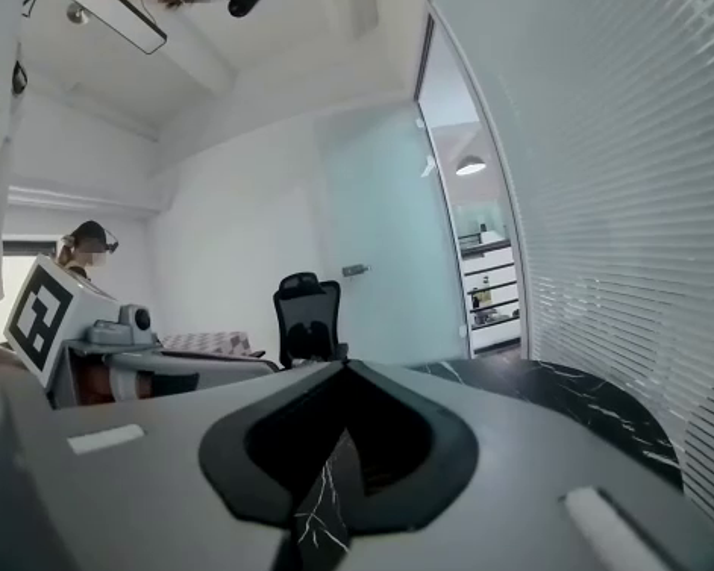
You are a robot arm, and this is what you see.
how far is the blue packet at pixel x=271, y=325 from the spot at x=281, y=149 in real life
Not in this picture.

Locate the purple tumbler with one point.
Not in the image.

